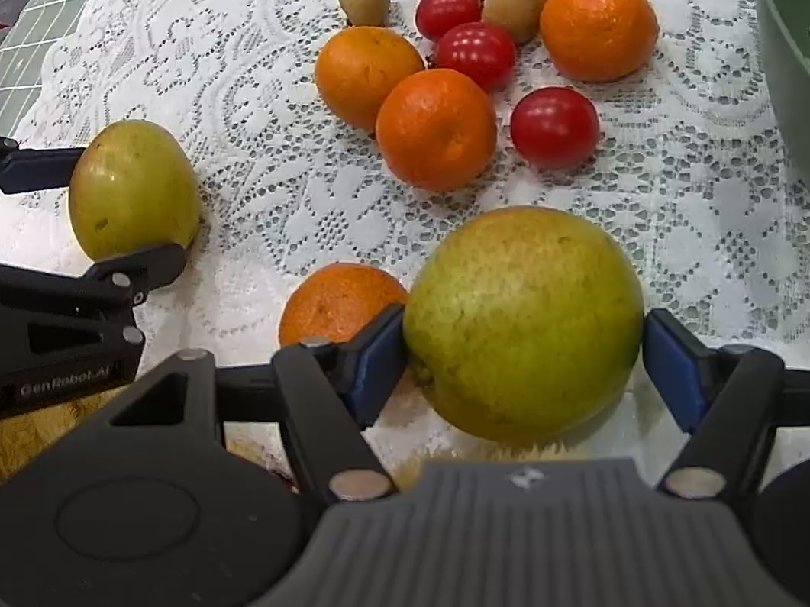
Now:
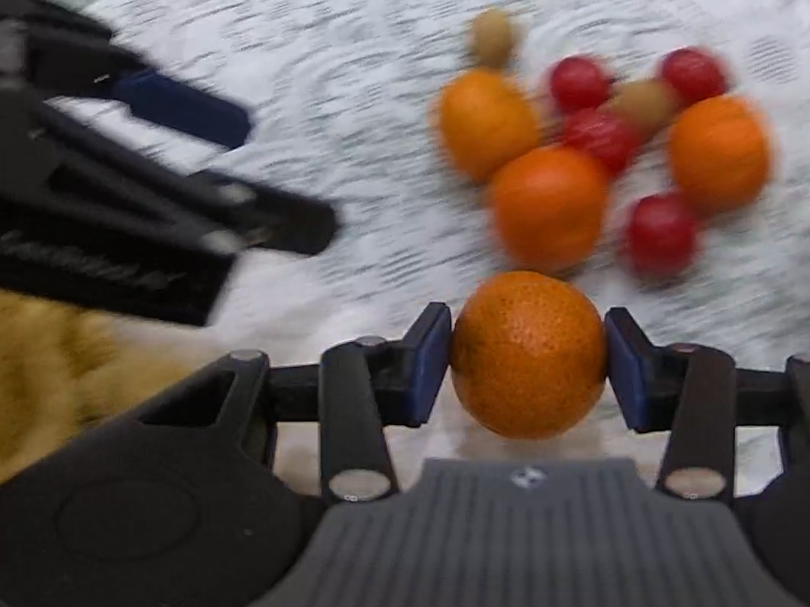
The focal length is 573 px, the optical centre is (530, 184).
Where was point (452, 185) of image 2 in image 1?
[358, 140]
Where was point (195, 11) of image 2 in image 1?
[114, 79]
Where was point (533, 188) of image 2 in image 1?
[405, 114]
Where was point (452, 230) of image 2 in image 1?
[366, 181]
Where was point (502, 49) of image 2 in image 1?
[374, 7]
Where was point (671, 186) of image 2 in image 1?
[558, 75]
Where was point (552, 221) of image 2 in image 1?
[430, 137]
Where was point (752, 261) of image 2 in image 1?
[658, 122]
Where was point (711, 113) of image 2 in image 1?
out of view
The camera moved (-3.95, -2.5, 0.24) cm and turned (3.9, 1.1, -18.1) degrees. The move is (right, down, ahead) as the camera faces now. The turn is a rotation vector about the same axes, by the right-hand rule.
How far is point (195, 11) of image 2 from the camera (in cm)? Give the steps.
Same point in image 1: (114, 79)
Lens distortion: too large to triangulate
Estimated depth ≈ 30.0 cm
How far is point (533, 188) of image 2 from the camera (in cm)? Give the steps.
Same point in image 1: (405, 114)
Lens distortion: small
Without the rotation = (405, 114) rotated by (-3.9, -1.1, 18.1) degrees = (416, 116)
Disparity in x = 416 − 533 = -117 px
Pixels from centre = 416 − 530 = -114 px
Depth = (focal length × move right − pixels from centre × move ahead) ÷ disparity = (573 × (-3.95) − (-114) × 0.24) ÷ (-117) = (-2263.35 − (-27.36)) ÷ (-117) = -2235.99 ÷ (-117) = 19.1 cm
